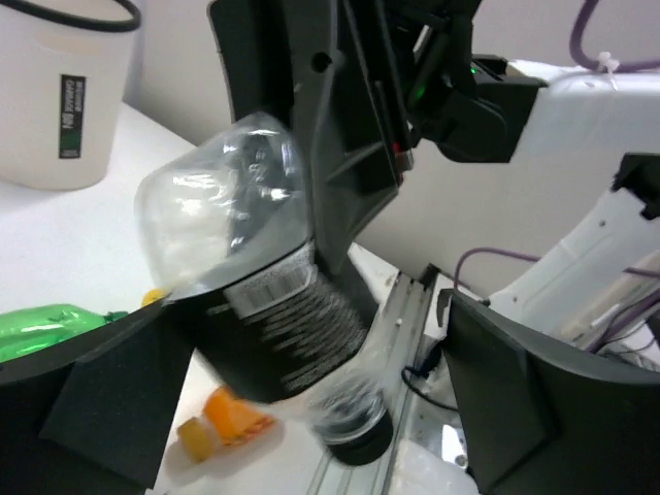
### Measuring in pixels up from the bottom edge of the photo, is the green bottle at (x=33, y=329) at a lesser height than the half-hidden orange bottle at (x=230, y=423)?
no

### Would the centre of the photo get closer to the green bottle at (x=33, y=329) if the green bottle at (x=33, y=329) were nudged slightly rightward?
yes

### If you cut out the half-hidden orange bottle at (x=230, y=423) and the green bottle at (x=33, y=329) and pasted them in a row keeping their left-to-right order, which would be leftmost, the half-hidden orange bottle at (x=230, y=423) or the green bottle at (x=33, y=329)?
the green bottle

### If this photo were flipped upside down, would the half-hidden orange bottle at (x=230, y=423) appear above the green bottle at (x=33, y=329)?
yes

